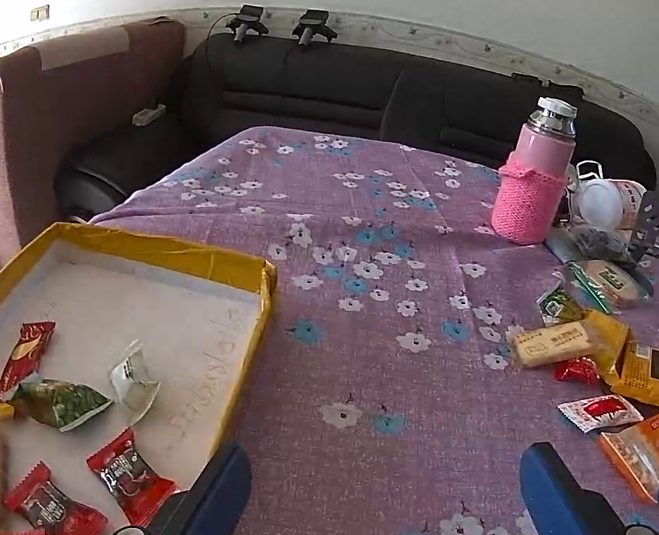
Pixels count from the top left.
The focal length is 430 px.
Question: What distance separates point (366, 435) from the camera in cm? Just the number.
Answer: 26.3

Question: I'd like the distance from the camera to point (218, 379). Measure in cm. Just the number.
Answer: 28.5

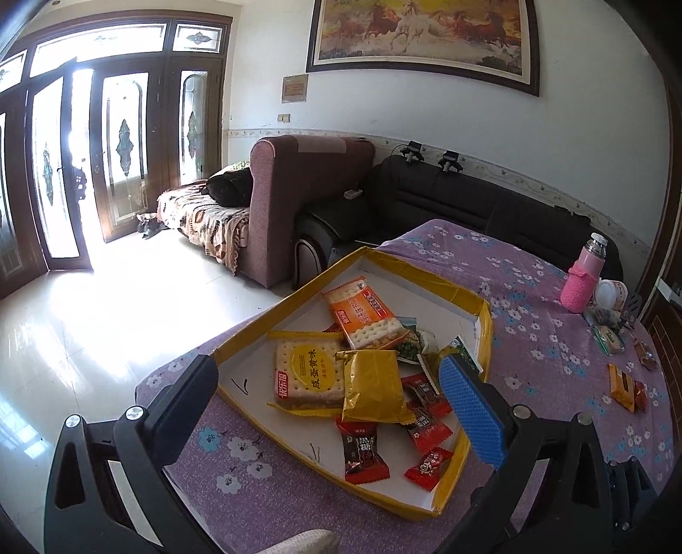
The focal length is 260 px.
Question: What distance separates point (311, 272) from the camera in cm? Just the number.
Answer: 153.7

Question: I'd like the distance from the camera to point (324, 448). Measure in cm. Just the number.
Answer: 18.8

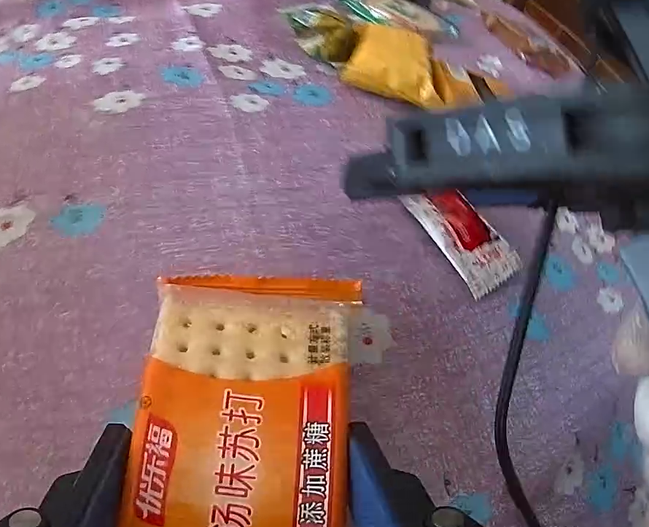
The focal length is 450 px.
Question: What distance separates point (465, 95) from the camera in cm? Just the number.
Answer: 27.1

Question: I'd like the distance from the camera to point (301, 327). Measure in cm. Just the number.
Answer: 12.9

